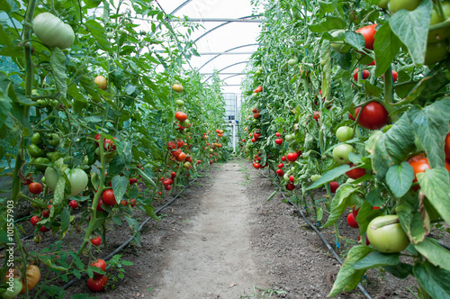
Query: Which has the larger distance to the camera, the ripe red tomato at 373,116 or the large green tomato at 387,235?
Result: The ripe red tomato is the more distant one.
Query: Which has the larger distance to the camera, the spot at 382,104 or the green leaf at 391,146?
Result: The spot at 382,104 is the more distant one.
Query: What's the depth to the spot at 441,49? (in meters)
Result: Maybe 0.599 meters.
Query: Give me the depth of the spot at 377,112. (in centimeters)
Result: It's about 76.3 centimeters away.
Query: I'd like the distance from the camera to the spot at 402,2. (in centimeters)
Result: Approximately 59.6 centimeters.
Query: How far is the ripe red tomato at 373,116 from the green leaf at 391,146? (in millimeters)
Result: That's roughly 166 millimeters.
